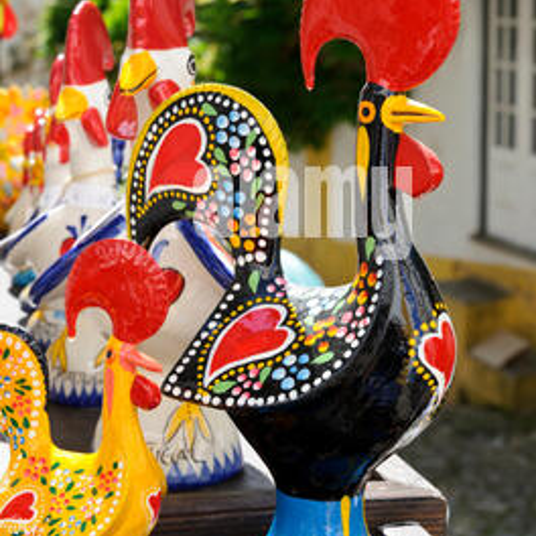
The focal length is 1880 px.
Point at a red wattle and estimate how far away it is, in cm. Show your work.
Pixel: (417, 167)
Edge pixels: (405, 132), (425, 193)
Span in pixels = √((425 - 405)² + (193 - 132)²) = 64 px
True span ≈ 2.3 cm
Distance = focal length × true span / span in pixels = 1880 × 2.3 / 64 = 67.6 cm
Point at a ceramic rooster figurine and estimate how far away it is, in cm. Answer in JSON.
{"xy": [293, 333], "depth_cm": 66.1}
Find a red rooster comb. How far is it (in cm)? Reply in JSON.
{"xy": [382, 7], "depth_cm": 65.0}
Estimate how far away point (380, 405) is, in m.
0.656
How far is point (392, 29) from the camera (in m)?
0.652
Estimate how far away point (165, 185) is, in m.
0.686
